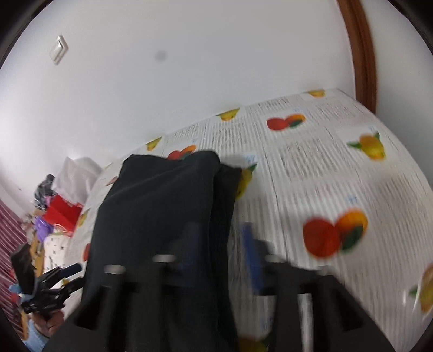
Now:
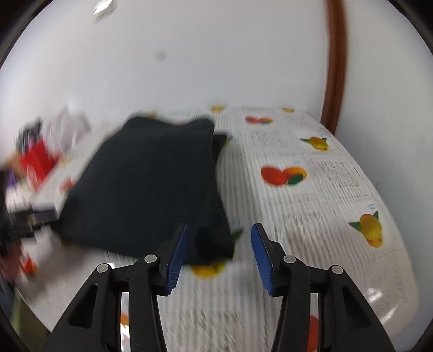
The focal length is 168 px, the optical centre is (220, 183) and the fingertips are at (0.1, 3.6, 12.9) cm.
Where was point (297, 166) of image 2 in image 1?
[353, 207]
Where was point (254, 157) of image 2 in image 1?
[292, 204]
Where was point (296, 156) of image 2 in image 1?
[349, 184]
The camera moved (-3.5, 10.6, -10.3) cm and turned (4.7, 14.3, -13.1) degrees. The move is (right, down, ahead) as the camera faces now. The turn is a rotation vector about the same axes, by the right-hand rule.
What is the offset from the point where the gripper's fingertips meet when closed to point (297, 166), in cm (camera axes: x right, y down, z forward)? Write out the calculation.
Same point in image 1: (353, 207)
Lens distortion: too large to triangulate
Estimated depth ~ 28.8 cm
Right of the camera ~ 14.3 cm
Down from the camera ~ -3.3 cm
From the fingertips = (right, down, depth) - fingertips = (14.3, -3.3, 28.8) - (0.1, 3.6, 12.9) = (14.2, -6.9, 15.9) cm
Between the fingers? no
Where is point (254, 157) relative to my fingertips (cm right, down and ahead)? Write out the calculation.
Same point in image 1: (292, 204)
Lens distortion: small
Corrected for the turn = (292, 204) rotated by (-4.7, -14.3, 13.1) degrees = (240, 227)
Parallax in y = 227 - 157 = 70 px
Pixels from centre = 227 - 183 = 44 px
Depth = (focal length * move down - pixels from centre * move ahead) / parallax = (168 * 10.6 - 44 * (-10.3)) / 70 = (1780.8 - (-453.2)) / 70 = 2234 / 70 = 31.9 cm
Right of the camera ~ 6.6 cm
Down from the camera ~ -5.1 cm
From the fingertips = (right, down, depth) - fingertips = (6.6, -5.1, 31.9) - (0.1, 3.6, 12.9) = (6.5, -8.7, 19.0) cm
Between the fingers? no
